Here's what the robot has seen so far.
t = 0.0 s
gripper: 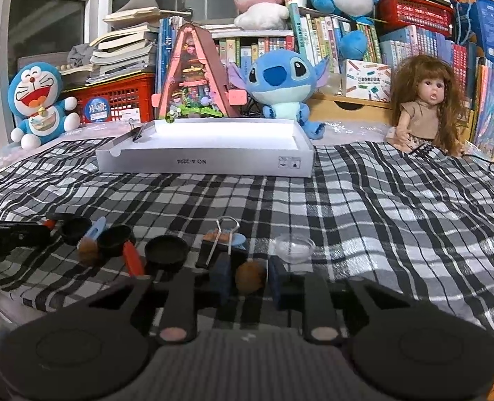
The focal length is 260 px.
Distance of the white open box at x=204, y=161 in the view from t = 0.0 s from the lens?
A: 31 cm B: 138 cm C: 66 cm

A

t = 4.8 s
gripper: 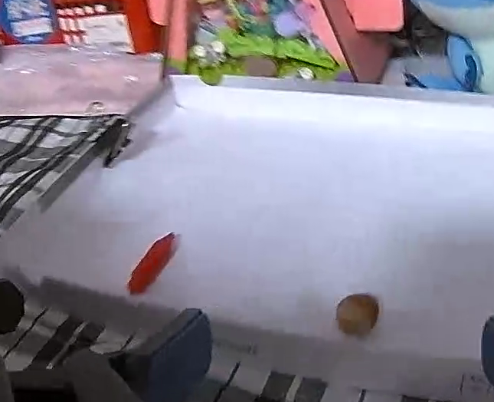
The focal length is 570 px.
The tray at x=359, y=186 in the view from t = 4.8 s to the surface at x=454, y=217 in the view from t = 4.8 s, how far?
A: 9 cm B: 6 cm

B

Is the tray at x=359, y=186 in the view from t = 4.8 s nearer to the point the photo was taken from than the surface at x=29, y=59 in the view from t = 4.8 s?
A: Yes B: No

A

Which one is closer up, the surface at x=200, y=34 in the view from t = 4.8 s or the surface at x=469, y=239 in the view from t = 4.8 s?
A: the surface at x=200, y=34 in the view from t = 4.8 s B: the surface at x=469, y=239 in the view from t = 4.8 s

B

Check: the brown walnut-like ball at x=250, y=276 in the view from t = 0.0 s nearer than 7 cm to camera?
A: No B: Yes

A

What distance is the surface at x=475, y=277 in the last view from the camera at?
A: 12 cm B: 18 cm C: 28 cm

C

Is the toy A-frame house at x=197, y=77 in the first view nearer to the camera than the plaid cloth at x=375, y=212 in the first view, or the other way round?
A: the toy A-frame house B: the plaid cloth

B

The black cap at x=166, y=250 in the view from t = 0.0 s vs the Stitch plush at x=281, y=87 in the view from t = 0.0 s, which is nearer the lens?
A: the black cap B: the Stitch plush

A

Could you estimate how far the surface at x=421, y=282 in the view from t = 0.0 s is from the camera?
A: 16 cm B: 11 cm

A

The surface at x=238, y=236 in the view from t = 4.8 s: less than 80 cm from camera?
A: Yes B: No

A

